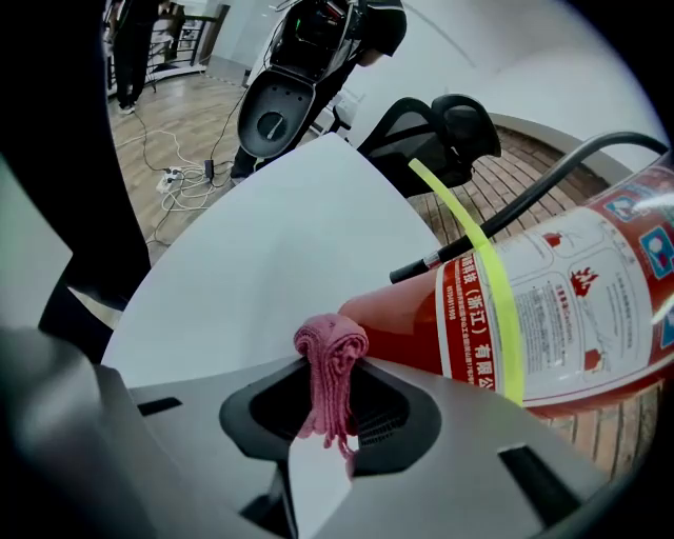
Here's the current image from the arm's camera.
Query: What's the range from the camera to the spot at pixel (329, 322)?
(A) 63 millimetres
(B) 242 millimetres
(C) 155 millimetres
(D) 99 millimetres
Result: (D)
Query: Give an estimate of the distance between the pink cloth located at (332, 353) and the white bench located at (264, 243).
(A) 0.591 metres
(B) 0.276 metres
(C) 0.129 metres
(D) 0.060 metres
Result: (C)
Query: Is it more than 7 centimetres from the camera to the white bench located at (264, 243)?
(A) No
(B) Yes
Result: (B)
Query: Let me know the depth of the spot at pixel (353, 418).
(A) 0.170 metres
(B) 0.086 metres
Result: (B)
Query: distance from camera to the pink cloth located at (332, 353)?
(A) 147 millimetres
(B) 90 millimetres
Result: (B)
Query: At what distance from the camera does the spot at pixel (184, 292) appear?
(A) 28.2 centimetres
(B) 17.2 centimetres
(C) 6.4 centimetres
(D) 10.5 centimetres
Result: (D)
